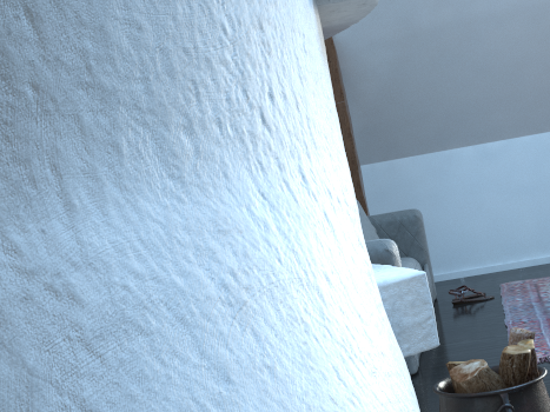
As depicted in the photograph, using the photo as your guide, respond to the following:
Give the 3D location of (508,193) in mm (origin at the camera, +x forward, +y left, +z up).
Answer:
(7593, -1716, 90)

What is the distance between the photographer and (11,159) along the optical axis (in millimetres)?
1588

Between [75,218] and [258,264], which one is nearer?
[75,218]

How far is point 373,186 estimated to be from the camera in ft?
25.5

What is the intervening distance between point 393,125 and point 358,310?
5565 mm

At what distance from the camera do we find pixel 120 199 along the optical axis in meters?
1.68

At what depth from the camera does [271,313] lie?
5.74ft

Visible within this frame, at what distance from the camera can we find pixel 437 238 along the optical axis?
7714 millimetres

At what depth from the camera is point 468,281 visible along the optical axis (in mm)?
7385

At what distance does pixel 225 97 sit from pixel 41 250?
52cm

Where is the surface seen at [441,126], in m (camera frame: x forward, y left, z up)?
(7.51, -1.21, 0.58)

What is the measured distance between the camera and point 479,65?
7.12 metres

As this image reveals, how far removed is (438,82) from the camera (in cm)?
724

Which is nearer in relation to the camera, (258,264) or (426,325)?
(258,264)

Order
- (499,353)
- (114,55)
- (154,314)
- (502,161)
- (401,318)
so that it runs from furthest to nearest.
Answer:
(502,161)
(499,353)
(401,318)
(114,55)
(154,314)

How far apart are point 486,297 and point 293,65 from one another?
4.52 m

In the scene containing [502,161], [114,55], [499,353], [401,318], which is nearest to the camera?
[114,55]

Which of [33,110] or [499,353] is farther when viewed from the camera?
[499,353]

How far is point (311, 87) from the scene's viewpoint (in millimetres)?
2275

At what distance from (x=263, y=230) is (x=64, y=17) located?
50 centimetres

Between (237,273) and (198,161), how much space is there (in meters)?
0.22

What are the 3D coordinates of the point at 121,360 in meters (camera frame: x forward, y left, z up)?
(1.50, 0.21, -0.22)

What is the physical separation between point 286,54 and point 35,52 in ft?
2.17
